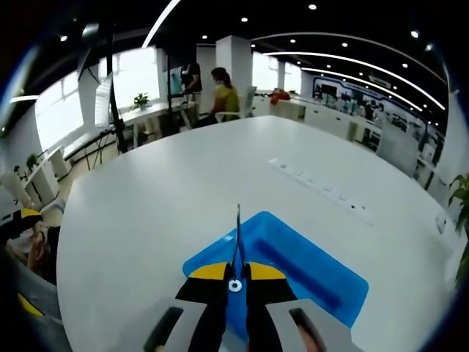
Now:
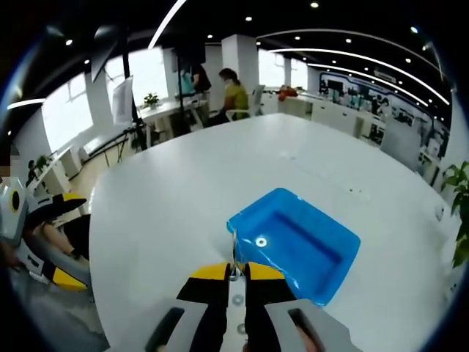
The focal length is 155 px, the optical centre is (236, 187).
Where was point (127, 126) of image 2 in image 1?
[105, 128]
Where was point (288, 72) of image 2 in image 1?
[281, 75]
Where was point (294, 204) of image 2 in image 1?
[283, 235]
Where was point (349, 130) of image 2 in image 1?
[342, 135]
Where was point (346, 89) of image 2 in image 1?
[340, 93]
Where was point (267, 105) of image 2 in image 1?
[259, 108]
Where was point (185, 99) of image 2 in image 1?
[174, 100]
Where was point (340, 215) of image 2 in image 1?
[340, 240]
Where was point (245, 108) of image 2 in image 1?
[236, 111]
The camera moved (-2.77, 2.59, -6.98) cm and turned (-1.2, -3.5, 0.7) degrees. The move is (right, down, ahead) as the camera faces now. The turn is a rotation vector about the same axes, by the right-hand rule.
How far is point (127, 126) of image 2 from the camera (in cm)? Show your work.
Same point in image 1: (105, 128)
Lens distortion: too large to triangulate
Depth by eye ≈ 52.7 cm
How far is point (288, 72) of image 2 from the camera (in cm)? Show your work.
Same point in image 1: (281, 75)
Lens distortion: too large to triangulate
Depth by eye ≈ 460.0 cm
